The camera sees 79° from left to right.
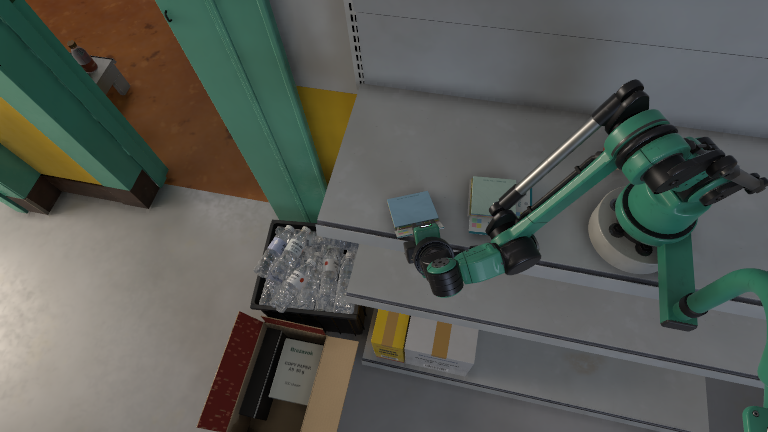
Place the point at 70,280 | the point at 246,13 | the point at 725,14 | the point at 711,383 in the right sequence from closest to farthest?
1. the point at 725,14
2. the point at 246,13
3. the point at 711,383
4. the point at 70,280

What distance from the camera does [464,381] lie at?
168.1 centimetres

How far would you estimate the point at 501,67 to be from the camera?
86.3 cm

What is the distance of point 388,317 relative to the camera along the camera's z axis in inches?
60.43

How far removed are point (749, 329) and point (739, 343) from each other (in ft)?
0.156

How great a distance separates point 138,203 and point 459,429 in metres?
1.722

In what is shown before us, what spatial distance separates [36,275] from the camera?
6.888ft

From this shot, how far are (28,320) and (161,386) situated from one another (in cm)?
70.0

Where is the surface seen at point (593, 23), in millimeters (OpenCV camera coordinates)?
(332, -305, 741)

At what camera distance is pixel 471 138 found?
2.975 feet

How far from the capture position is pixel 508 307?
1.181 metres

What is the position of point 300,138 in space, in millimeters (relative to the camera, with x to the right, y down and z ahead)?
(-246, -228, 1376)

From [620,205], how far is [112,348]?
6.557ft

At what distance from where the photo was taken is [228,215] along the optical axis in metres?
2.187

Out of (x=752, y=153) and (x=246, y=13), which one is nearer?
(x=752, y=153)

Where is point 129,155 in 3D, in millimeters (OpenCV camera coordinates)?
(-1106, -263, 2032)

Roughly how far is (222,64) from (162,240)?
1243mm

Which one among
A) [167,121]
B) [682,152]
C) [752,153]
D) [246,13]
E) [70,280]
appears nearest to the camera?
[682,152]

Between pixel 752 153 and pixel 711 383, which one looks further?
pixel 711 383

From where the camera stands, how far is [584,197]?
0.836 metres

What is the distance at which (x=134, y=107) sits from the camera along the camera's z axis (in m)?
2.520

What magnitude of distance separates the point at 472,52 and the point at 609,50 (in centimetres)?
22.7

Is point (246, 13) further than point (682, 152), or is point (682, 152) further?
point (246, 13)
